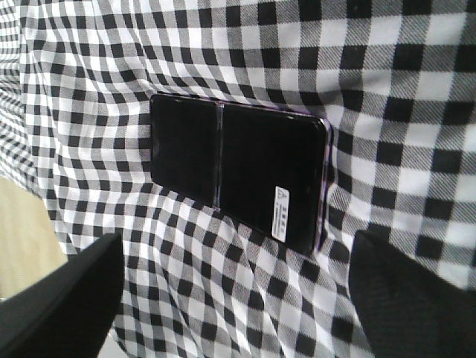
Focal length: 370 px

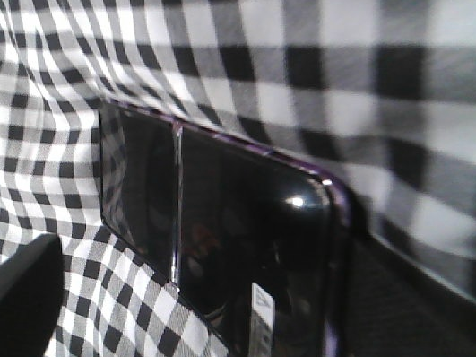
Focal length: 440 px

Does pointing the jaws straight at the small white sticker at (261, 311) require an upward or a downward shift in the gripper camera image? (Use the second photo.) Down
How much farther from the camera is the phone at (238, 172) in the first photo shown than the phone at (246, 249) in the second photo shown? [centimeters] 9.0 cm
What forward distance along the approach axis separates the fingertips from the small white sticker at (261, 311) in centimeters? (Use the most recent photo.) 1.0 cm
